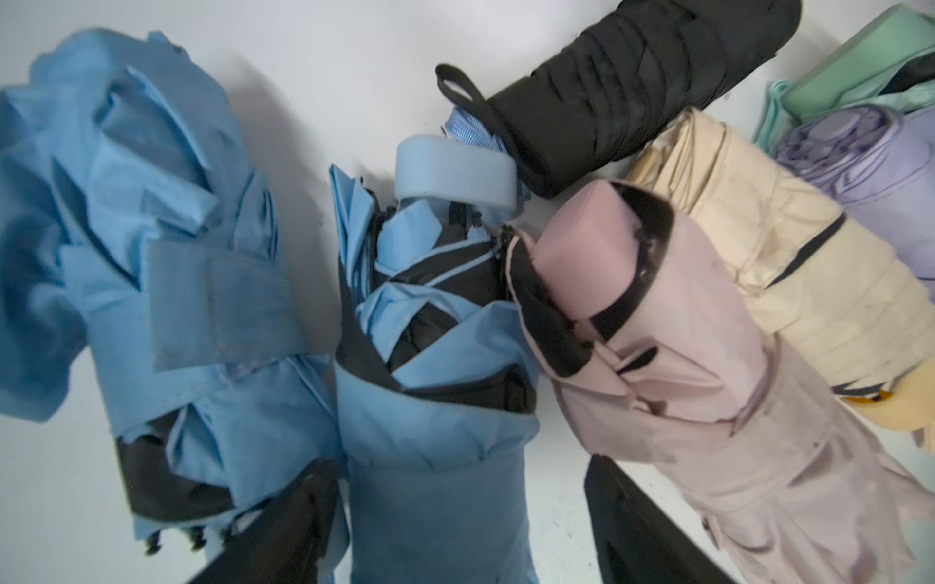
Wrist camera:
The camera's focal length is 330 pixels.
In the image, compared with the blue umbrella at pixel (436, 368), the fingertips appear lower.
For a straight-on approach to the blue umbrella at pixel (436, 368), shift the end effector 1 cm left and 3 cm up.
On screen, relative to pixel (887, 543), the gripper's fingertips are higher.
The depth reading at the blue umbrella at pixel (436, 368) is 9 cm.
